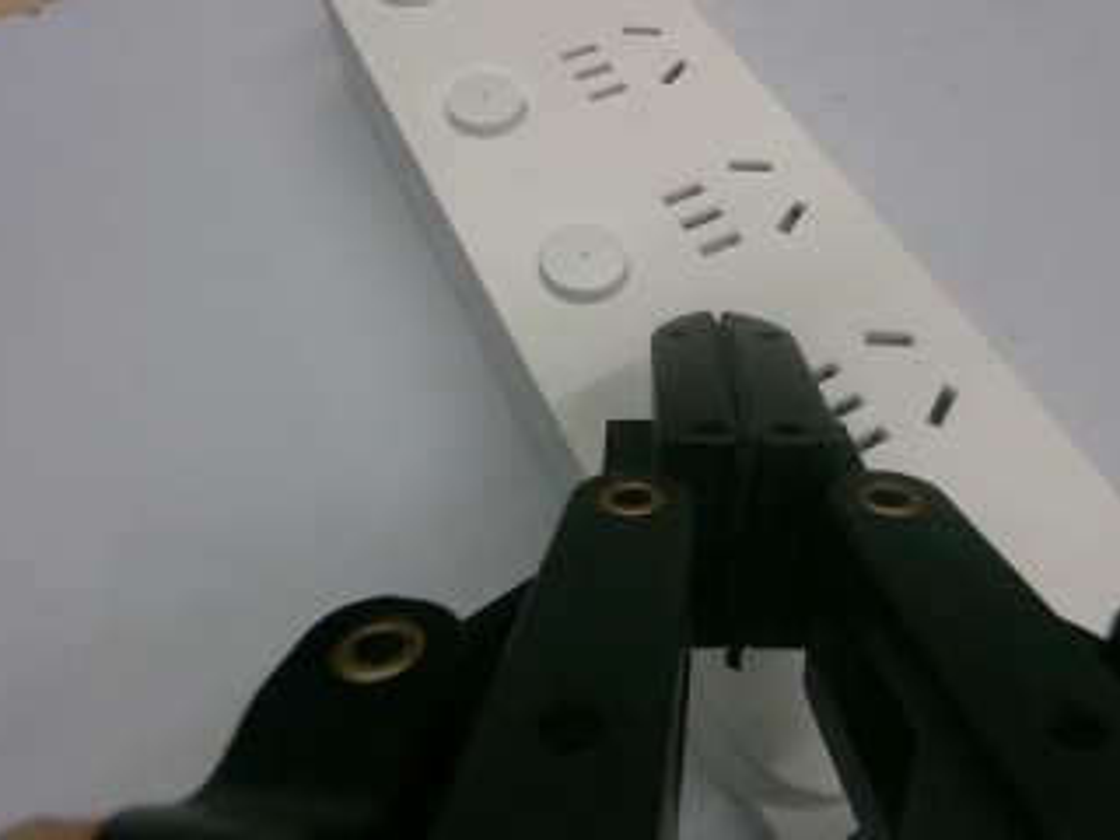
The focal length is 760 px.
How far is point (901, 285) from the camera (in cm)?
12.6
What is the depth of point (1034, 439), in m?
0.114
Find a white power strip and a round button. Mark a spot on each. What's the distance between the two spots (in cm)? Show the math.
White power strip: at (631, 201), depth ≈ 13.2 cm
Round button: at (586, 257), depth ≈ 12.3 cm
Gap across the image ≈ 1.4 cm
Depth gap = 13.2 − 12.3 = 0.9 cm
Total distance = √(gap across the image² + depth gap²) = √(1.4² + 0.9²) = 1.7 cm
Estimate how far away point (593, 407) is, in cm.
11.1
